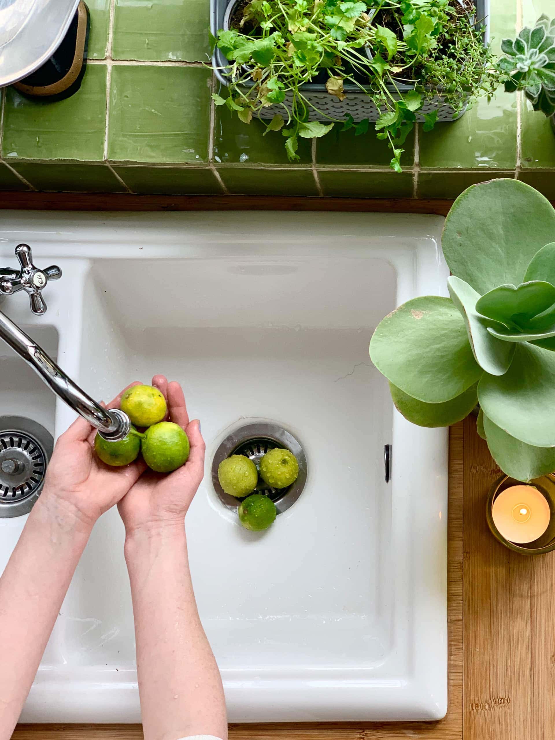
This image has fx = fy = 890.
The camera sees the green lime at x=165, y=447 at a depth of 91 centimeters.
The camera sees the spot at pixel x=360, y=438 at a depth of 107 centimeters.
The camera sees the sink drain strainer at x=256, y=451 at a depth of 110 centimeters.
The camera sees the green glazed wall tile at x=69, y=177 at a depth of 97 centimeters.
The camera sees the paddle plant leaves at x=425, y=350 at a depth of 77 centimeters.
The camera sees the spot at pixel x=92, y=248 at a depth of 98 centimeters.
